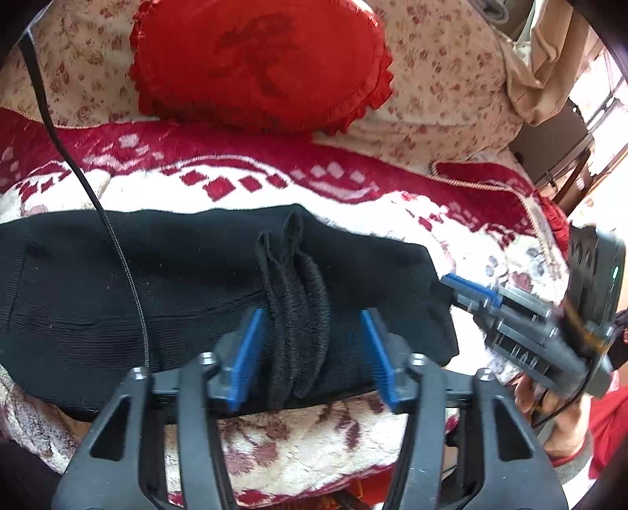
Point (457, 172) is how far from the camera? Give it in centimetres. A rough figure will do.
51 centimetres

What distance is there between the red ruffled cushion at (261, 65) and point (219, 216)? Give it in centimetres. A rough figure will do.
23 centimetres

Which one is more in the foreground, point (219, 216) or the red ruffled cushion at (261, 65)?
point (219, 216)

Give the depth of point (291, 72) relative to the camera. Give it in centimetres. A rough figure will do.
25 centimetres

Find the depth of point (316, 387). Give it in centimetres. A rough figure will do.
13 centimetres

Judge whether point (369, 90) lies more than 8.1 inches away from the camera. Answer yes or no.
yes

